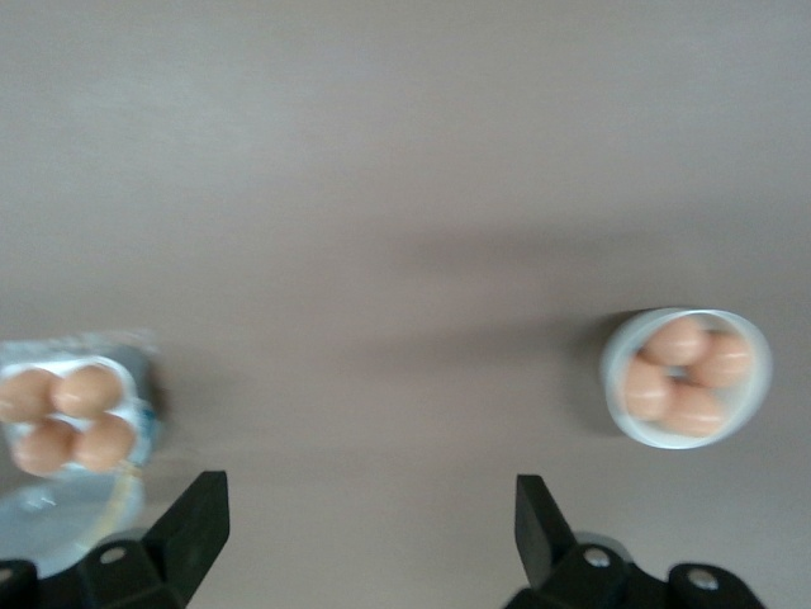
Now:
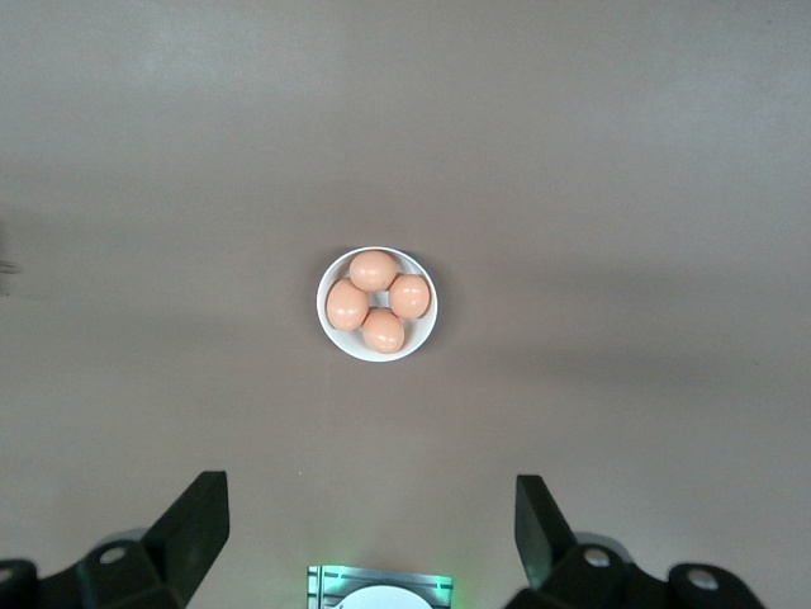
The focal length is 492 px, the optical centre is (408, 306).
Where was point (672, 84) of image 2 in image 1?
out of view
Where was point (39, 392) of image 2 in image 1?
[235, 558]
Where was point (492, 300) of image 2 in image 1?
[793, 341]
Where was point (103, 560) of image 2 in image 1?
on the gripper
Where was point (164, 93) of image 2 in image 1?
[379, 168]
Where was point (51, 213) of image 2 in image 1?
[239, 342]
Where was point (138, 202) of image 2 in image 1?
[351, 307]
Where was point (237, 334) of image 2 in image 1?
[482, 442]
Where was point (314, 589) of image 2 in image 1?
out of view
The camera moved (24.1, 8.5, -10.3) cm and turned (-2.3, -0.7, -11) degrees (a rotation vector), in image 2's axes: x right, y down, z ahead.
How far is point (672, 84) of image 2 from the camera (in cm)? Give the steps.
Match in image 1: out of view, so can't triangulate
Depth by eye ≈ 45.0 cm
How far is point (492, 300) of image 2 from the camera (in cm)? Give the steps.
Match in image 1: (793, 341)
Lens distortion: small
Without the rotation = (793, 341) rotated by (2.3, 0.7, 11) degrees = (789, 395)
Shift in x = 789 - 492 = 297 px
Pixels from centre = 789 - 408 = 381 px
Depth = (focal length · move right - pixels from centre · move ahead) / shift = (492 · 24.1 - 381 · (-10.3)) / 297 = (11857.2 - (-3924.3)) / 297 = 15781.5 / 297 = 53.1 cm
